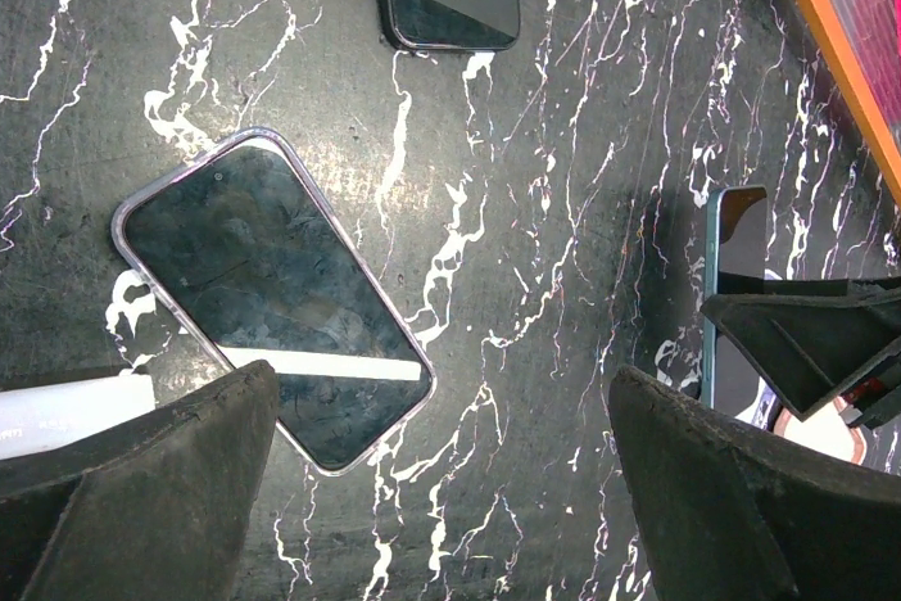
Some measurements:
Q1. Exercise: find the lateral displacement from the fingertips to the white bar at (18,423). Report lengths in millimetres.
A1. 148 left

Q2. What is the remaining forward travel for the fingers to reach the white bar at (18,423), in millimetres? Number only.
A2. 9

